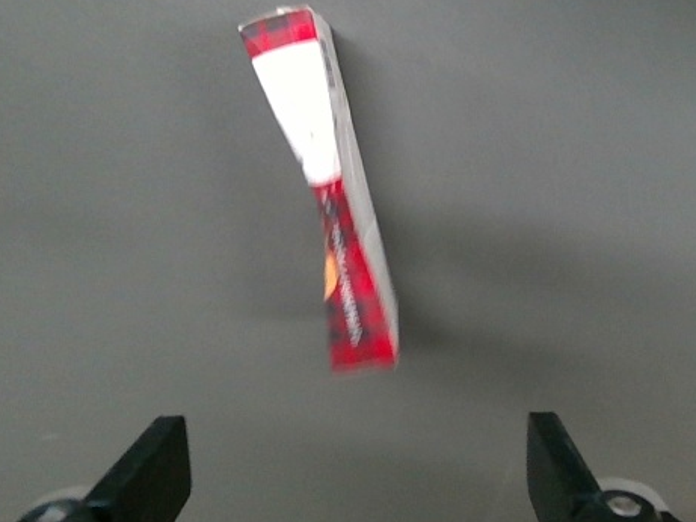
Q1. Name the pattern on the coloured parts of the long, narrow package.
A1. red and black plaid

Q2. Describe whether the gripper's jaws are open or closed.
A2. The gripper's jaws are open, with a wide gap between them.

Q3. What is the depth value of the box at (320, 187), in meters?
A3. The camera sees the box at (320, 187) at a depth of 0.326m.

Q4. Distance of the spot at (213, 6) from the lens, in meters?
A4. In this image, the depth of the spot at (213, 6) is roughly 0.407m.

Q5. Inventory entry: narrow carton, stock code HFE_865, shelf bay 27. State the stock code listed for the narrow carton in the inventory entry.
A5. HFE_865

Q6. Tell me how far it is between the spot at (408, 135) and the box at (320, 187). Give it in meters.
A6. The distance separating the spot at (408, 135) and the box at (320, 187) is roughly 0.119m.

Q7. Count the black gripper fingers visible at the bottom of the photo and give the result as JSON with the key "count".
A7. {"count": 2}

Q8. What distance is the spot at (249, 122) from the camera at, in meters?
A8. Along the camera's viewing axis, the spot at (249, 122) is 0.428m out.

